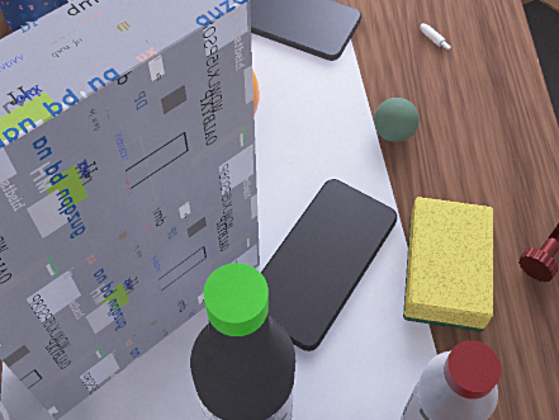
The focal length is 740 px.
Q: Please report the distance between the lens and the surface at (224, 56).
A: around 14.8in
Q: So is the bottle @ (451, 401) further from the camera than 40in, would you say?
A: no
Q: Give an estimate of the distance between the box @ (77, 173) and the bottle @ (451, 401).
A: around 9.9in
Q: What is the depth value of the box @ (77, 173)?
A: around 14.2in
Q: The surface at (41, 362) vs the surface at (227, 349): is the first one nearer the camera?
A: no
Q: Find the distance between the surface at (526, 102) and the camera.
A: around 27.6in
